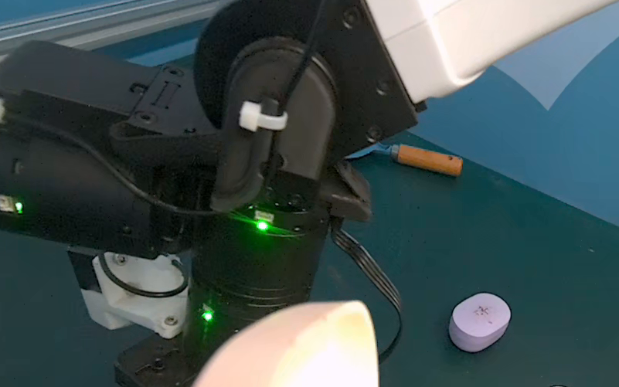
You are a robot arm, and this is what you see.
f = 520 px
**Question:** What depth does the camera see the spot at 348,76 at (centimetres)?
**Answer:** 17.6 centimetres

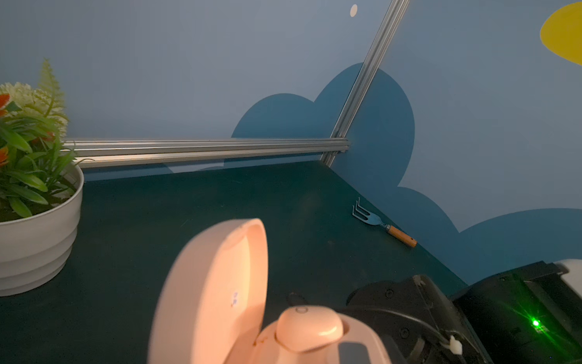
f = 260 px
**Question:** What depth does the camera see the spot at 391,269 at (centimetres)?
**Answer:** 57.4 centimetres

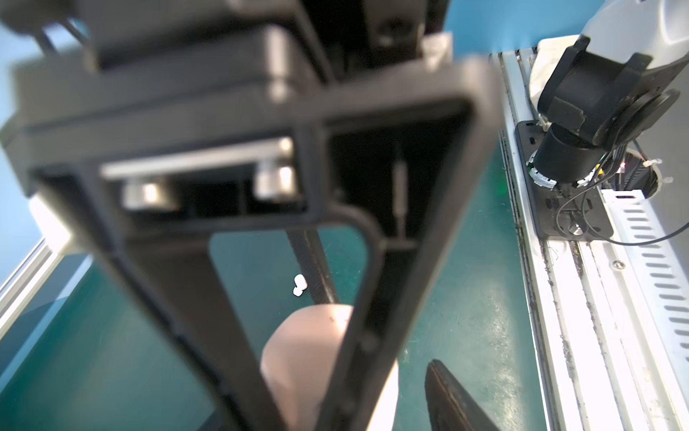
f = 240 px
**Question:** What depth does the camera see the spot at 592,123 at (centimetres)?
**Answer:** 22.6 centimetres

